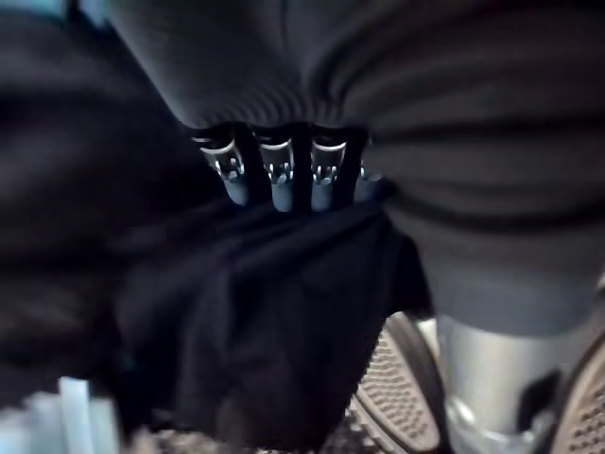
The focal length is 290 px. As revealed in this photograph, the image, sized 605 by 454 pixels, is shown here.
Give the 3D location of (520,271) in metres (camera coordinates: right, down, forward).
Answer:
(0.045, 0.006, 0.063)

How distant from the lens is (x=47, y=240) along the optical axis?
4.01 inches

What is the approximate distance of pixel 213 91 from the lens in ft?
0.203

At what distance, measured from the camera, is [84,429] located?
0.357 ft

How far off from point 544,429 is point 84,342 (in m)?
0.148

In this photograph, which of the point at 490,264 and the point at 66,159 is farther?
the point at 66,159

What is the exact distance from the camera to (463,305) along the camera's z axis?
0.078 m

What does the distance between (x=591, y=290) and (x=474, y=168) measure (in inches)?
1.43

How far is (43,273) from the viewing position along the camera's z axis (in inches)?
4.07

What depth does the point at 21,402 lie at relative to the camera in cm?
10.5

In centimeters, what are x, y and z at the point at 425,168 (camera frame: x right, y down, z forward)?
(2.6, -1.7, 6.5)

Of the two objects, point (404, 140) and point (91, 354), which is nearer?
point (404, 140)

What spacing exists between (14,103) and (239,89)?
97mm

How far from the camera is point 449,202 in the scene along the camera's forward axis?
0.068 meters

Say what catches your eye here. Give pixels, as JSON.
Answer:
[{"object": "drum", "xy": [397, 396]}, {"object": "dark fabric", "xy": [246, 322]}]

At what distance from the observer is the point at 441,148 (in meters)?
0.062

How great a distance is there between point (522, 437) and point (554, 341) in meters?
0.030
